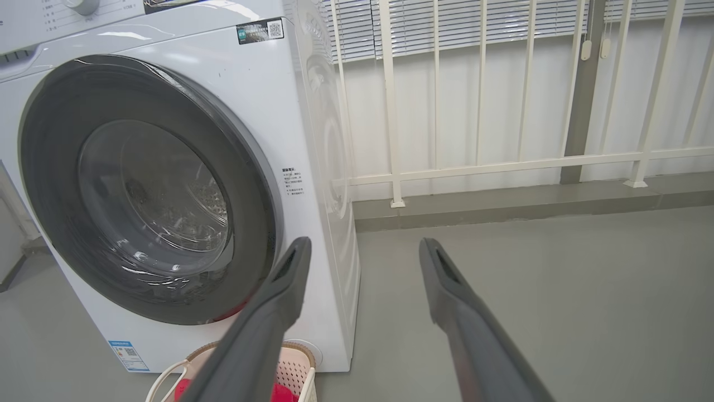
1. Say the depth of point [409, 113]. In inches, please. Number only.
55.2
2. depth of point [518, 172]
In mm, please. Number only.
1513
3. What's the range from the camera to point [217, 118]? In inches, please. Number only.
15.3
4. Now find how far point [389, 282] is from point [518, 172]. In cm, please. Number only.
106.2
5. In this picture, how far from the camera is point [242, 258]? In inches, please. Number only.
19.4
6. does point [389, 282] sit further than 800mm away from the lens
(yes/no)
Yes.
